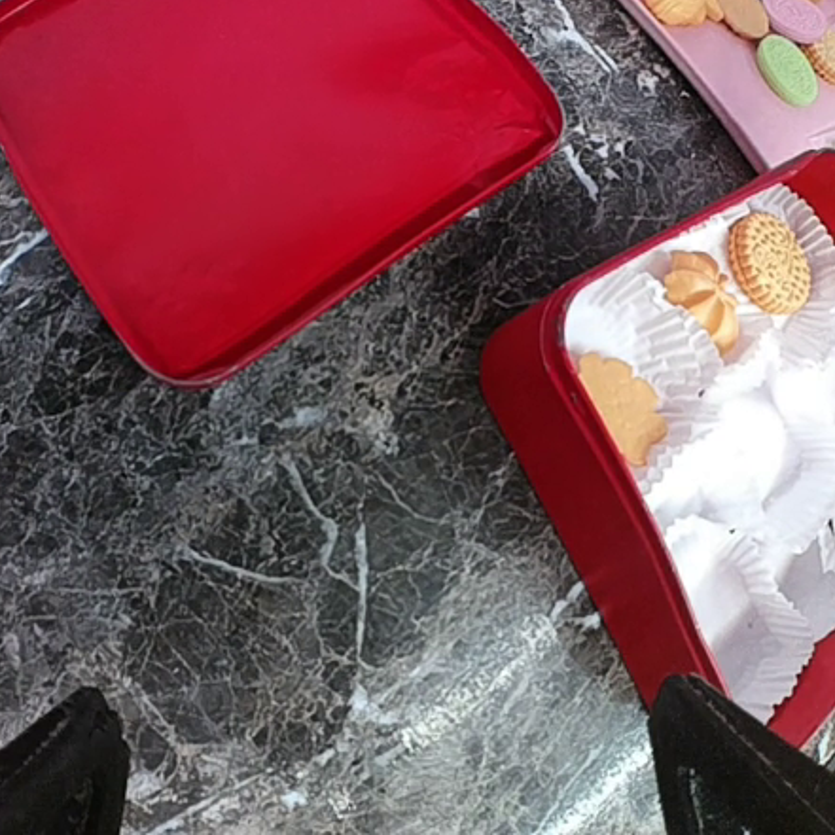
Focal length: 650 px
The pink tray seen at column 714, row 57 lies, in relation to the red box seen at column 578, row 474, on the right side of it in the image.
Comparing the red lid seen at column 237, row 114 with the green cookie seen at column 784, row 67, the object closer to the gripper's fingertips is the red lid.
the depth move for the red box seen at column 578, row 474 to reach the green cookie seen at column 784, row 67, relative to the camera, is farther
